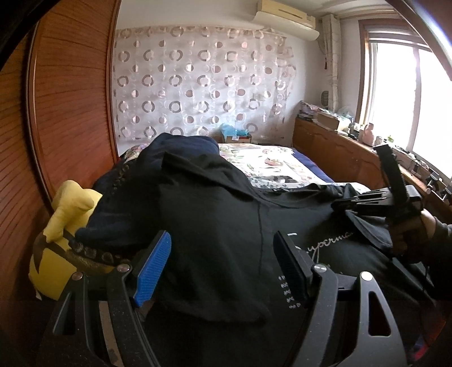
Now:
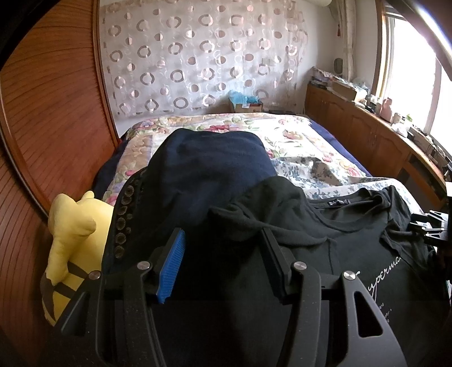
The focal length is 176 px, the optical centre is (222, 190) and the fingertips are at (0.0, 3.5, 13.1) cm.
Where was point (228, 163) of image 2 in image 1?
[184, 146]
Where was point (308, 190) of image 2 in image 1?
[258, 184]
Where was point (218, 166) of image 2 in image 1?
[178, 147]
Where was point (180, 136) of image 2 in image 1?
[162, 137]
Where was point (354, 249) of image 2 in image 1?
[293, 219]
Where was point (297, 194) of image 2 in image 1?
[229, 166]
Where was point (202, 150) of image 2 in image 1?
[173, 142]
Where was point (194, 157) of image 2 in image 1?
[167, 145]
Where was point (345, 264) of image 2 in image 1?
[279, 226]
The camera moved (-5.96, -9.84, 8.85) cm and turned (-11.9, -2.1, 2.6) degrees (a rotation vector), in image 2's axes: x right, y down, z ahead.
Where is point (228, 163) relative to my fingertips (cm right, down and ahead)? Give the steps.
Same point in image 1: (184, 146)
Lens distortion: small
Corrected for the turn = (184, 146) rotated by (11.9, 2.1, -2.6) degrees = (185, 107)
Shift in y = 107 - 163 = -56 px
Pixels from centre = 107 - 190 = -83 px
Depth = (focal length * move down - pixels from centre * move ahead) / shift = (176 * (-9.84) - (-83) * 8.85) / (-56) = (-1731.84 - (-734.55)) / (-56) = -997.29 / (-56) = 17.8 cm
Right of the camera = (x - centre x) * depth / focal length = (228 - 222) * 17.8 / 176 = 0.6 cm
Down from the camera = (y - centre y) * depth / focal length = (163 - 190) * 17.8 / 176 = -2.7 cm
From the fingertips = (right, down, depth) - fingertips = (0.6, -2.7, 17.8) - (0.0, 3.5, 13.1) = (0.6, -6.2, 4.7) cm
Between the fingers? no
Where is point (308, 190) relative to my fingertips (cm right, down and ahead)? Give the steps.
Same point in image 1: (258, 184)
Lens distortion: small
Corrected for the turn = (258, 184) rotated by (11.9, 2.1, -2.6) degrees = (265, 145)
Shift in y = 145 - 190 = -45 px
Pixels from centre = 145 - 190 = -45 px
Depth = (focal length * move down - pixels from centre * move ahead) / shift = (176 * (-9.84) - (-45) * 8.85) / (-45) = (-1731.84 - (-398.25)) / (-45) = -1333.59 / (-45) = 29.6 cm
Right of the camera ≈ 15.9 cm
Down from the camera ≈ 0.1 cm
From the fingertips = (right, down, depth) - fingertips = (15.9, 0.1, 29.6) - (0.0, 3.5, 13.1) = (15.9, -3.4, 16.5) cm
Between the fingers? no
